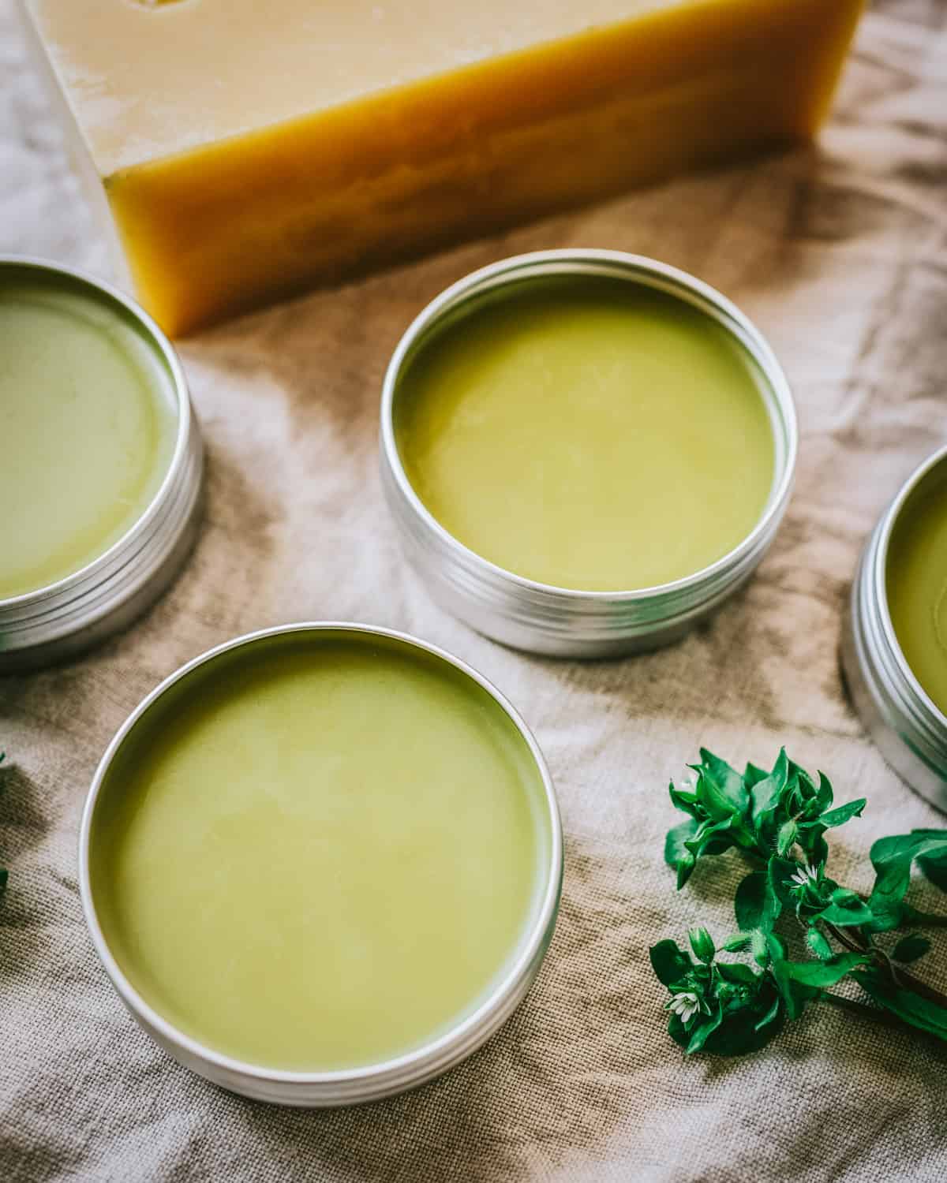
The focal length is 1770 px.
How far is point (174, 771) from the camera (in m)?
0.261
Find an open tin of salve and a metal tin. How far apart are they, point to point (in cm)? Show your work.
Open tin of salve: pixel (321, 861), depth ~ 25.7 cm
Metal tin: pixel (367, 1076), depth ~ 23.6 cm
Offset across the image ~ 2.7 cm
Depth offset = 25.7 - 23.6 = 2.1 cm
Total distance = sqrt(offset across the image**2 + depth offset**2) = sqrt(2.7**2 + 2.1**2) = 3.4 cm
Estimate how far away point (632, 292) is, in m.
0.298
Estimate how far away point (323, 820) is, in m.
0.259
